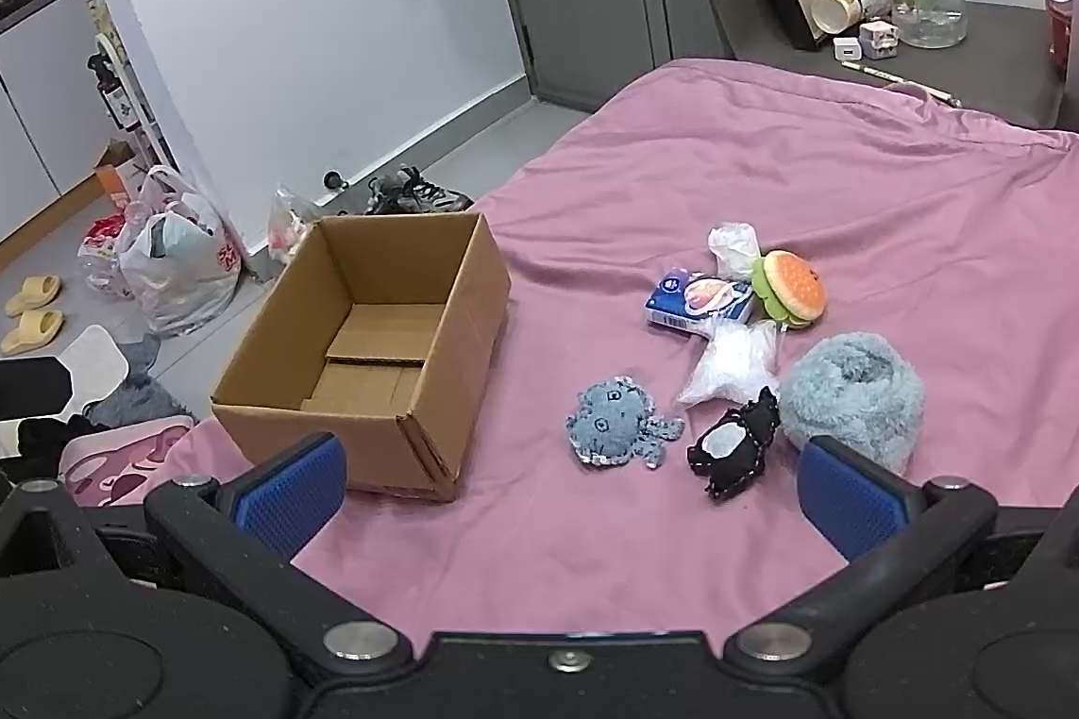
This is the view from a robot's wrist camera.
Q: A list of the two items meant to run from right to left was accidentally written left to right. Which item heads that mistaken list, the blue fluffy roll or the blue tissue pack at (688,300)?
A: the blue tissue pack
Q: A hand sweeping in sideways from the left side of the frame would come level with which one first, the blue fluffy roll or the blue tissue pack?
A: the blue tissue pack
